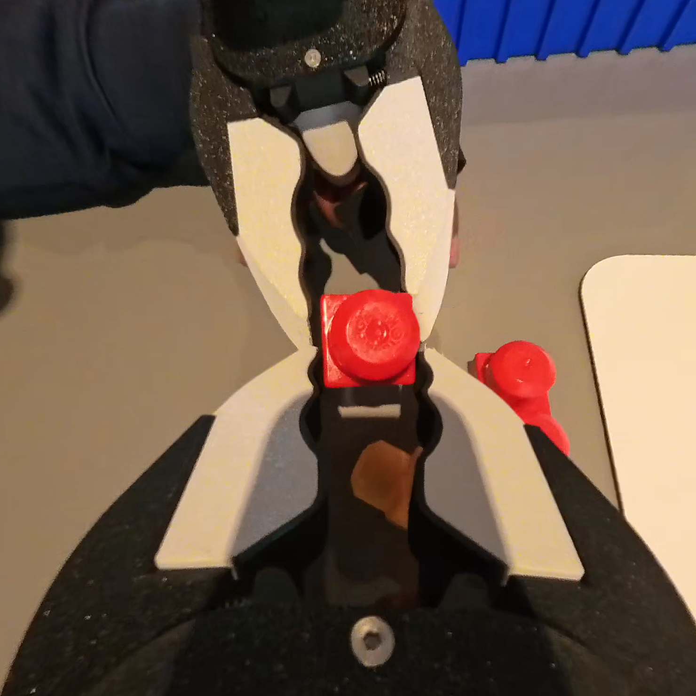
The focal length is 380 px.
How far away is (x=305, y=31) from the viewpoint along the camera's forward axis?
0.14 m

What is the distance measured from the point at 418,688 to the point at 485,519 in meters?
0.03

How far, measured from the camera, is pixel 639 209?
23.5 centimetres

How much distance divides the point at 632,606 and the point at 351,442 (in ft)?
0.46

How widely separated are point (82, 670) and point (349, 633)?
0.04 m

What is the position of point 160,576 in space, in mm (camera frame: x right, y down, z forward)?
(-30, 37, 59)

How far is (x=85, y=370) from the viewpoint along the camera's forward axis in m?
0.22

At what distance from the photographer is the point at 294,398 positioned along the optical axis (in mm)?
100

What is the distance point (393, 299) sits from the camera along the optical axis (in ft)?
0.37

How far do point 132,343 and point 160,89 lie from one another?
0.14 m

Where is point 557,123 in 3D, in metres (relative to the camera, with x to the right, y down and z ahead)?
(0.151, -0.159, 0.277)

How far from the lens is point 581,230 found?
232 mm

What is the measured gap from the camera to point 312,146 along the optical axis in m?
0.17

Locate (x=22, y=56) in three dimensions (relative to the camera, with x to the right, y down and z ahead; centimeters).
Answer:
(-17.1, -15.3, 22.5)

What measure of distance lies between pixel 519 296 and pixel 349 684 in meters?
0.21

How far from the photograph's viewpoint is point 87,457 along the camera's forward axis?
7.72 inches

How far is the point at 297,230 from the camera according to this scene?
0.476 ft

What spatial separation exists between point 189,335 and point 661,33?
412 mm
